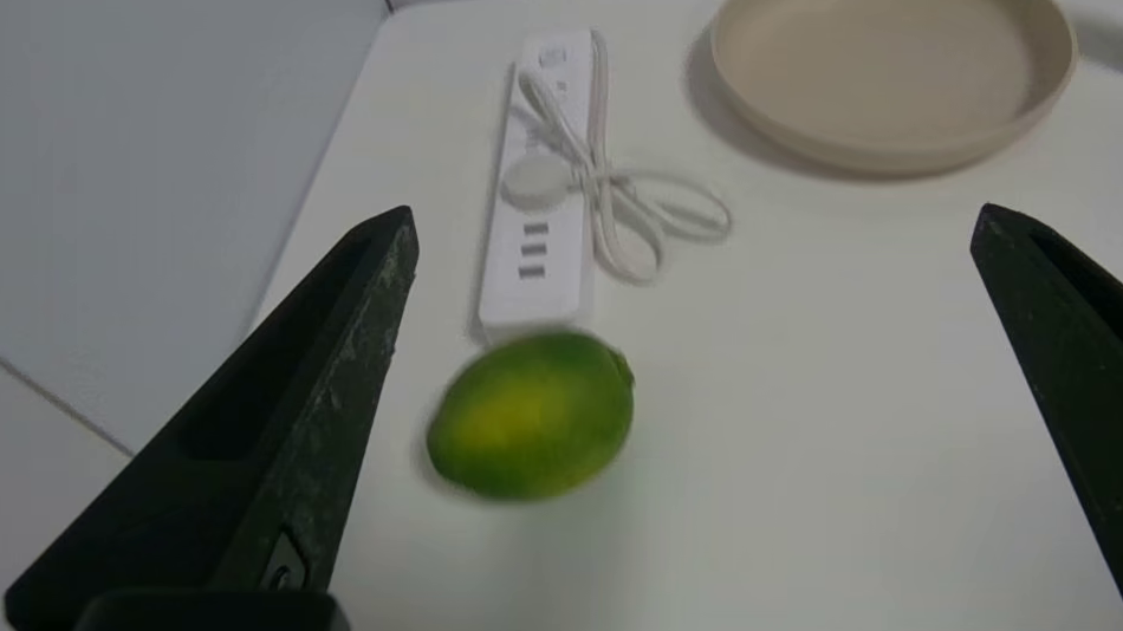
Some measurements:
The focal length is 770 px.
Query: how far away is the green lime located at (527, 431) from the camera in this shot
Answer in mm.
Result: 295
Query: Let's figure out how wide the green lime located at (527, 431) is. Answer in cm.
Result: 8.1
